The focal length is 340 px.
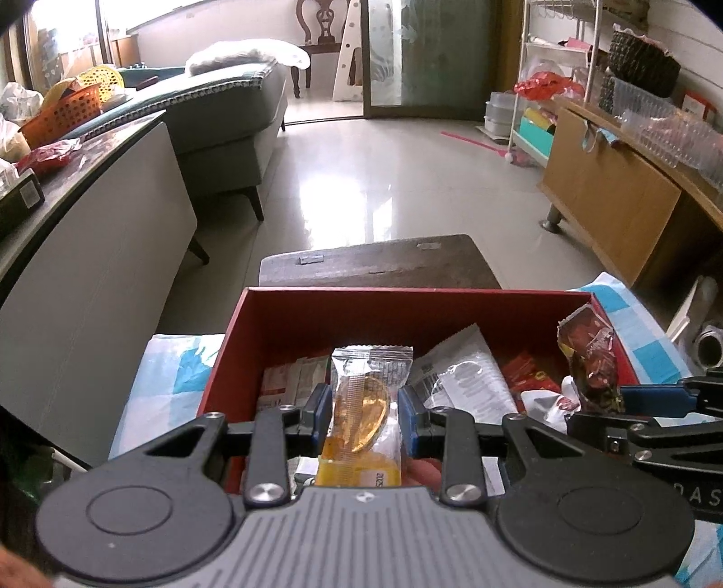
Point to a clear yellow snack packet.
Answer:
(362, 407)

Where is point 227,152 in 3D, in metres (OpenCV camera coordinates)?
(-0.330, -0.390, 0.699)

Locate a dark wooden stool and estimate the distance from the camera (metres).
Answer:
(380, 267), 0.390 metres

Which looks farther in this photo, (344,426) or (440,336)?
(440,336)

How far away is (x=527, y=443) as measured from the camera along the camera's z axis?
2.99 inches

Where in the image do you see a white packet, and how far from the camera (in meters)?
(470, 385), 0.211 meters

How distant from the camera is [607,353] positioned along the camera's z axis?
0.144m

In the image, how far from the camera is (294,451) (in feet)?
0.324

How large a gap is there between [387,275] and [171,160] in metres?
0.533

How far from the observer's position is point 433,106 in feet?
5.073

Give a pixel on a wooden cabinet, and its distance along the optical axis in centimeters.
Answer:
(624, 213), 49.9 centimeters

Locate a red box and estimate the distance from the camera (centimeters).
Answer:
(407,308), 24.6 centimeters

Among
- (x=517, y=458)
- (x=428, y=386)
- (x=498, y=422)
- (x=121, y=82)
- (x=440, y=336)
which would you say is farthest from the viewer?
(x=121, y=82)

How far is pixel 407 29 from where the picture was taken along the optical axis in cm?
124.1

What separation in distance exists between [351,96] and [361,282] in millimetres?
1986

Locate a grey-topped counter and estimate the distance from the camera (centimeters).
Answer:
(91, 217), 32.9 centimeters

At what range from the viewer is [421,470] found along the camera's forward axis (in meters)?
0.179

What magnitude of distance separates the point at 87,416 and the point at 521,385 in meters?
0.473

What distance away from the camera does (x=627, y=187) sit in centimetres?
46.9

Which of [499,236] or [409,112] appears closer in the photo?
[499,236]

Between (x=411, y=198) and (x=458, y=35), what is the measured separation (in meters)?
1.183

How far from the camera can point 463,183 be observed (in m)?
1.049

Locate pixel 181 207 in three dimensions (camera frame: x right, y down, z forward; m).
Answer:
(-0.394, -0.228, 0.623)
